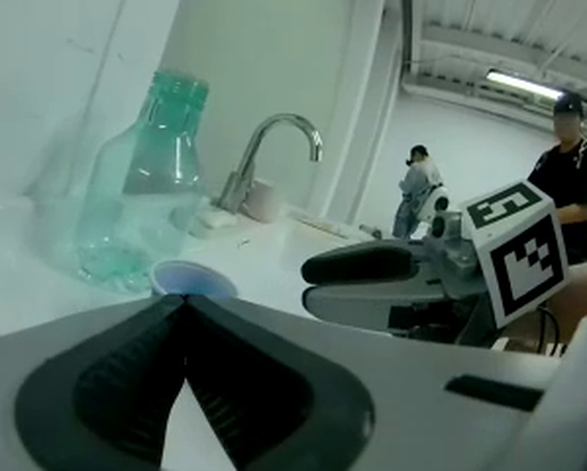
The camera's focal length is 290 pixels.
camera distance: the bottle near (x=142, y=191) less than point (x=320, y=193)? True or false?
True
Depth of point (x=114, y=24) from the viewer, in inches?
9.7
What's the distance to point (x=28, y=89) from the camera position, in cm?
19.4
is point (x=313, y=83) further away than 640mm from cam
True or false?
True
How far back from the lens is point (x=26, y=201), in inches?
9.4
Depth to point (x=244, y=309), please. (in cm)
11.0
